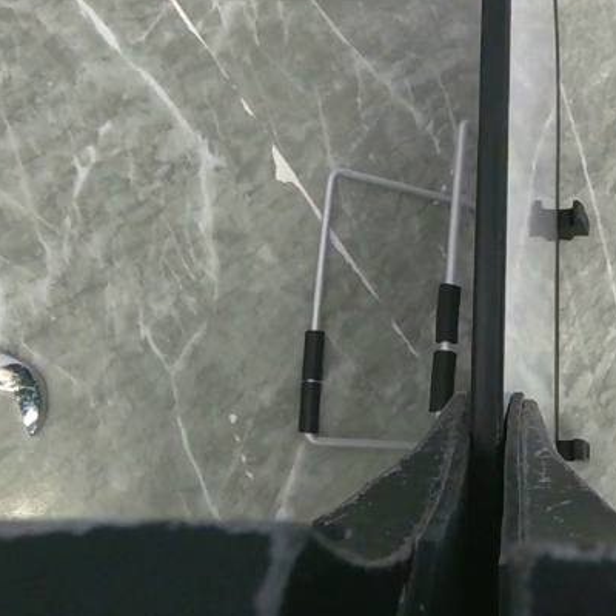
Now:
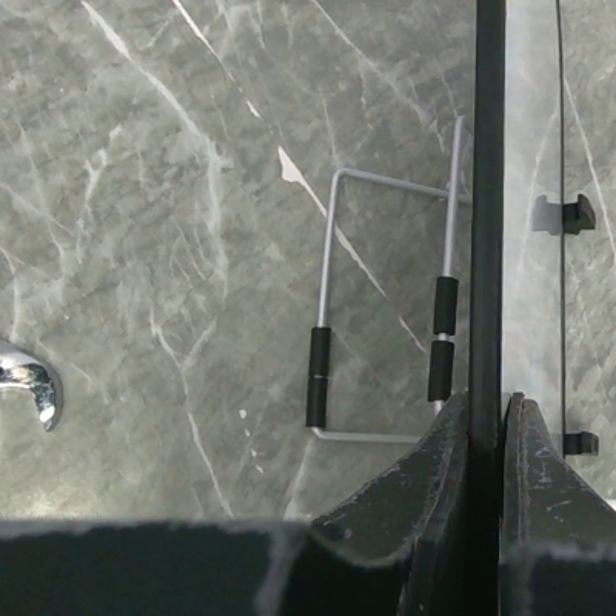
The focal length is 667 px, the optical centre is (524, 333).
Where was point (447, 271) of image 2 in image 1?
[449, 278]
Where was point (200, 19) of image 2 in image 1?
[194, 13]
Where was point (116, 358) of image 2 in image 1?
[103, 360]
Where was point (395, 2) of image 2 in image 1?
[391, 1]
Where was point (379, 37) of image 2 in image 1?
[376, 37]
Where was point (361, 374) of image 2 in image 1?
[353, 379]
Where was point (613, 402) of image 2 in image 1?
[604, 409]
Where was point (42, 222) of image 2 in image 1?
[27, 220]
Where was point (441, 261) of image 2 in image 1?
[438, 266]
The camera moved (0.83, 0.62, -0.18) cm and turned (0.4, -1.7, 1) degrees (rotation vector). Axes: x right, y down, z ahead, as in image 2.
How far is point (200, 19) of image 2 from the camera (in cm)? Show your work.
Match in image 1: (194, 13)
Lens distortion: small
With the camera's turn undone = (194, 13) rotated by (-0.4, 1.7, -1) degrees = (214, 29)
Parallax in x = 214 - 200 = 14 px
Pixels from centre = 214 - 524 = -310 px
Depth = (focal length × move right - pixels from centre × move ahead) / parallax = (667 × 0.83 - (-310) × (-0.18)) / 14 = (553.61 - 55.8) / 14 = 497.81 / 14 = 35.6 cm
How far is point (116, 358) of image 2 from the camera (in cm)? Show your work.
Match in image 1: (103, 360)
Lens distortion: small
With the camera's turn undone = (103, 360) rotated by (-0.4, 1.7, -1) degrees = (131, 371)
Parallax in x = 131 - 116 = 15 px
Pixels from centre = 131 - 524 = -393 px
Depth = (focal length × move right - pixels from centre × move ahead) / parallax = (667 × 0.83 - (-393) × (-0.18)) / 15 = (553.61 - 70.74) / 15 = 482.87 / 15 = 32.2 cm
